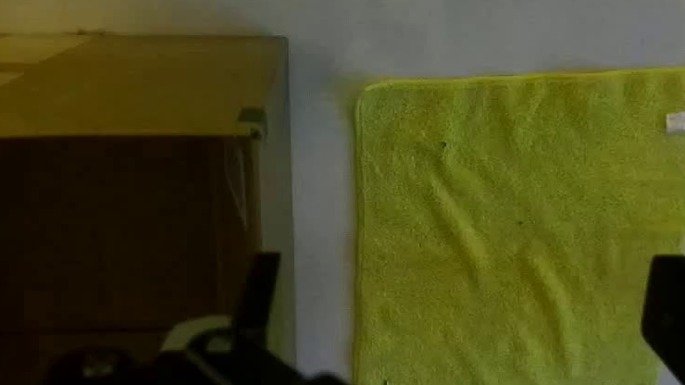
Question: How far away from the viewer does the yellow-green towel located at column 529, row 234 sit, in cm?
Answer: 64.2 centimeters from the camera.

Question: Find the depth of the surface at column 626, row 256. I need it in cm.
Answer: It's about 65.1 centimeters away.

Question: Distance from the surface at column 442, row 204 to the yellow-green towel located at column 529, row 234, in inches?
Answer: 3.5 inches

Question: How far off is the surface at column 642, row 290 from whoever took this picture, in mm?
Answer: Around 667 millimeters.

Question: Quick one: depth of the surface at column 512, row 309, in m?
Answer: Approximately 0.677 meters.

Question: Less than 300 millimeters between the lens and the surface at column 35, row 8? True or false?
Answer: False.

